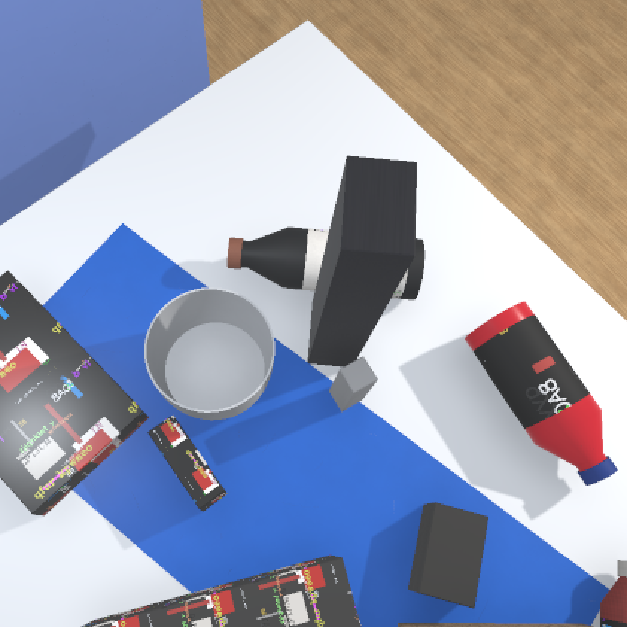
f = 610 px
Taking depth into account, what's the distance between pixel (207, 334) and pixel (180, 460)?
0.14 m.
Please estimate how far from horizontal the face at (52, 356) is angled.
0°.
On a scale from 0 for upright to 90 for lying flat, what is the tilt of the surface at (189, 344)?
90°.
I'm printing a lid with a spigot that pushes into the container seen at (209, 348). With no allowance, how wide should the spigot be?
0.11 m.
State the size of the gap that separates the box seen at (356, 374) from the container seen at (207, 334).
0.06 m.
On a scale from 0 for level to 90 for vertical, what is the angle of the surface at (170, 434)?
0°.
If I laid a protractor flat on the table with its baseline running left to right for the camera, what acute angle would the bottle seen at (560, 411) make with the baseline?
60°.
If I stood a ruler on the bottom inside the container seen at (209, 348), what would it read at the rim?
0.07 m.
